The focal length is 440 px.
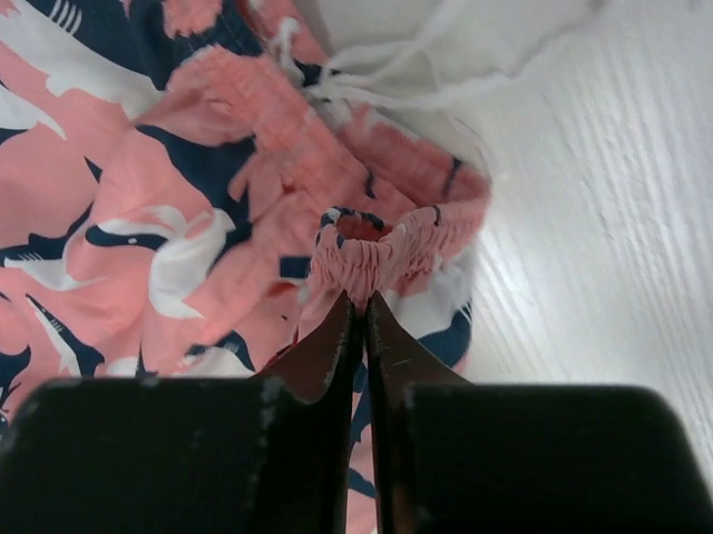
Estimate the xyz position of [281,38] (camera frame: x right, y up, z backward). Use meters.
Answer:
(-0.034, 0.098, -0.182)

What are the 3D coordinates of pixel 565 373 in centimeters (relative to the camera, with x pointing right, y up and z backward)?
(9.9, -5.0, -21.1)

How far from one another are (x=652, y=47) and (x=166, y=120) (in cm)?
19.5

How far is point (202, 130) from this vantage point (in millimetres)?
191

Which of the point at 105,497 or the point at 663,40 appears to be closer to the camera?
the point at 105,497

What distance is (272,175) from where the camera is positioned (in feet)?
0.665

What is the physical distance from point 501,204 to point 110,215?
0.203m

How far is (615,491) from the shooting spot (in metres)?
0.030

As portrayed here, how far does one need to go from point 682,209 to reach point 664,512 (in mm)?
182

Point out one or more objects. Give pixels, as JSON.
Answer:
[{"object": "elastic waistband", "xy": [384, 250]}]

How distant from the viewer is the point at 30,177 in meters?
0.266

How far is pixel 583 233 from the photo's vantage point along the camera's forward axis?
0.184 metres

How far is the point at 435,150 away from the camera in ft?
0.638

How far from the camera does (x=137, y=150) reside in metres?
0.207

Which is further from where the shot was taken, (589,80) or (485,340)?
(485,340)

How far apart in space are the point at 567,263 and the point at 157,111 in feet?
0.652

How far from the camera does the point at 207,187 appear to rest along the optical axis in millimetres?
205

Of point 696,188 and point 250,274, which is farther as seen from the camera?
point 250,274
